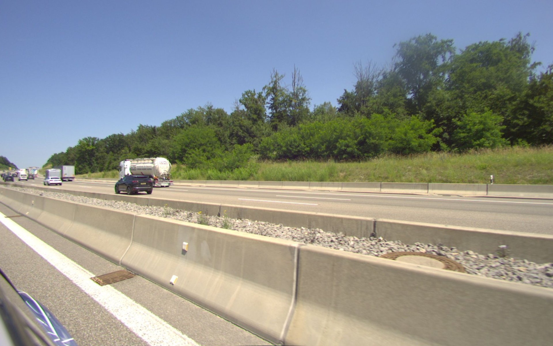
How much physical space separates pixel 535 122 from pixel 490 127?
497 cm

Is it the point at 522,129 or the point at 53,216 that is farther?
the point at 522,129

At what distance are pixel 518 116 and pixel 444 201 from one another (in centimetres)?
2815

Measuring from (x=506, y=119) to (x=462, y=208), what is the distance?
107 feet

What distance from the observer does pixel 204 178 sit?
4658 cm

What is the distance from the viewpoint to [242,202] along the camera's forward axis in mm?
16443

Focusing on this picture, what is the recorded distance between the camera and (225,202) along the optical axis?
1607cm

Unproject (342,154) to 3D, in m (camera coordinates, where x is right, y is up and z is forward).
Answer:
(9.55, 2.33, 39.19)

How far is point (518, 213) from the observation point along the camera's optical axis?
1061 cm

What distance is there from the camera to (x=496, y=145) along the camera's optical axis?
3159 cm

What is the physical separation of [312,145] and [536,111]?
85.2ft

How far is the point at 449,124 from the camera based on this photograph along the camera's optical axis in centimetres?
3894

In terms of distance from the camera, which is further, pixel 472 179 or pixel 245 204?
pixel 472 179

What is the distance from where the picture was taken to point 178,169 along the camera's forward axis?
3656 centimetres

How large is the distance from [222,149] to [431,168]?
178ft

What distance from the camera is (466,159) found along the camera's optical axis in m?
26.6

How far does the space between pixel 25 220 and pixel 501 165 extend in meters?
30.4

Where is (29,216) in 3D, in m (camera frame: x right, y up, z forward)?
(-8.47, -1.49, 10.02)

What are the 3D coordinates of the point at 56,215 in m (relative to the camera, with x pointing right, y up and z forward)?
(-6.14, -1.21, 8.18)

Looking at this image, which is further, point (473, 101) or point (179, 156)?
point (179, 156)

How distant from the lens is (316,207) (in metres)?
13.2

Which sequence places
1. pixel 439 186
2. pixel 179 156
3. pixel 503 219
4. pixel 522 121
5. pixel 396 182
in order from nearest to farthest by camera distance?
pixel 503 219 → pixel 439 186 → pixel 396 182 → pixel 522 121 → pixel 179 156

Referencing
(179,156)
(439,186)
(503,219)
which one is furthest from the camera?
(179,156)
